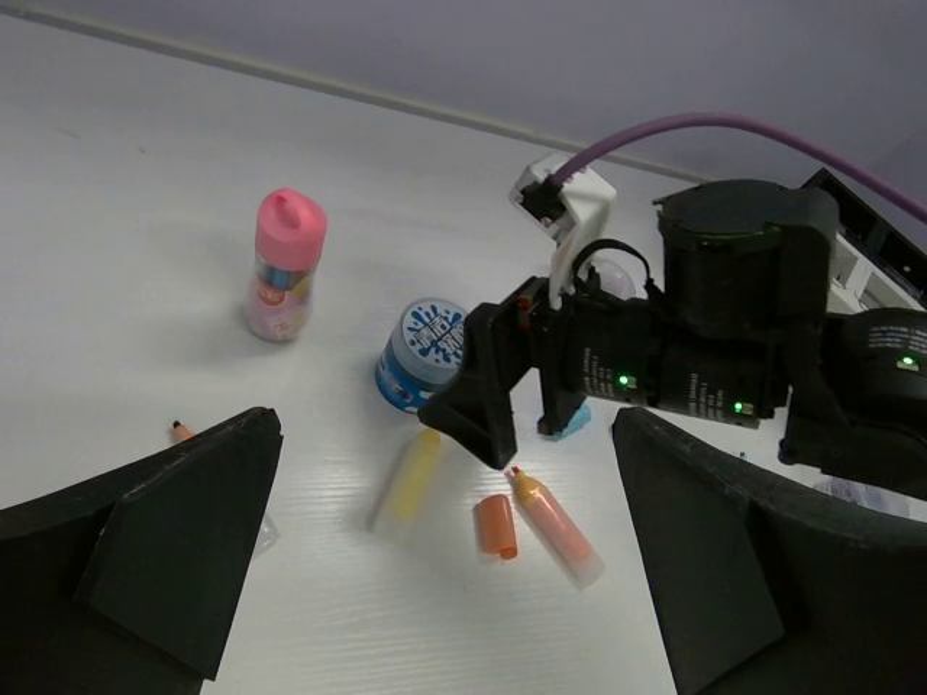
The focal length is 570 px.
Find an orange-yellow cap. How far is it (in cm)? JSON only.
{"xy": [494, 513], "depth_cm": 40.8}
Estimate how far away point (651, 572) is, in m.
0.125
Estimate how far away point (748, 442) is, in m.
0.563
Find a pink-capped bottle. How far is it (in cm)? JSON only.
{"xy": [291, 217], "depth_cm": 33.0}
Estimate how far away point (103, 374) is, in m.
0.367
